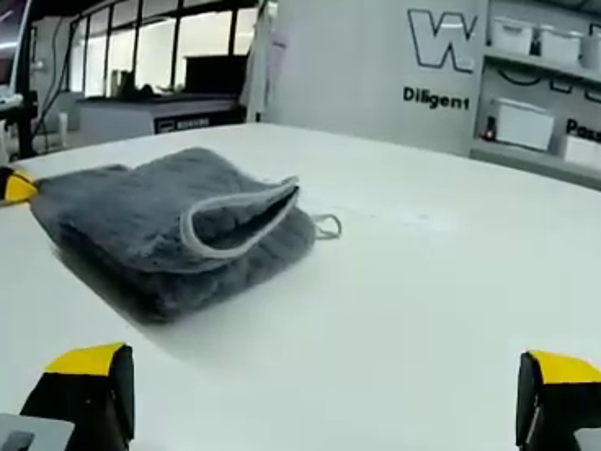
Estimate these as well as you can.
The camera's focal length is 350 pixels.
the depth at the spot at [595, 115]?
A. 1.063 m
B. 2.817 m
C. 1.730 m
C
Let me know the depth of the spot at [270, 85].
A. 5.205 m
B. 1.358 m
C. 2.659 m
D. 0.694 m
C
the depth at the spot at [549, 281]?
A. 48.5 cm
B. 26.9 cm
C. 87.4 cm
B
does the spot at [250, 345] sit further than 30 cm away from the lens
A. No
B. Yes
A
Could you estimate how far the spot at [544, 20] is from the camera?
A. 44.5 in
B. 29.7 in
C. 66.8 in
C
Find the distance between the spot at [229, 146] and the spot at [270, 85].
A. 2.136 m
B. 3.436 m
A
